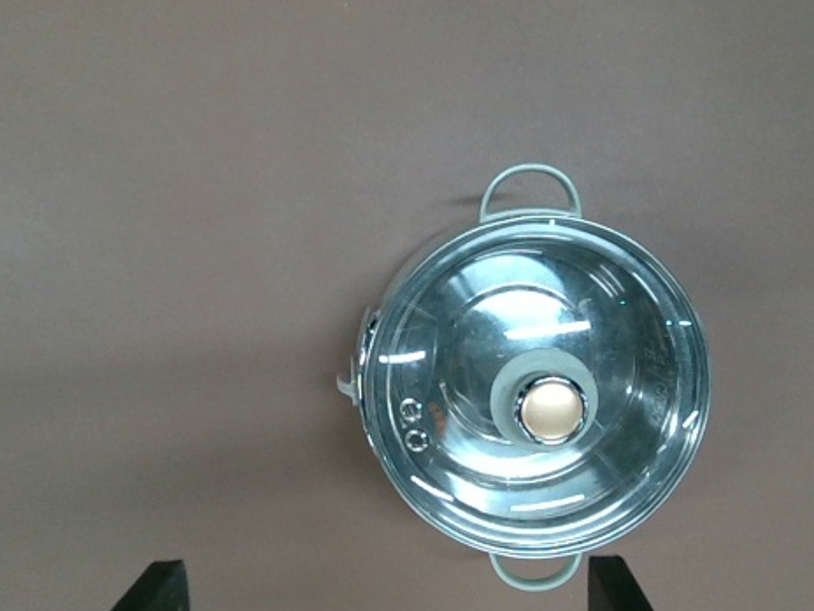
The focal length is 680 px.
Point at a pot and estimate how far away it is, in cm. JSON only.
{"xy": [534, 408], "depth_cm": 41.3}
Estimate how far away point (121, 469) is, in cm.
59.9
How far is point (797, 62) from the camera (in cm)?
57.0
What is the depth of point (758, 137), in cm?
57.6
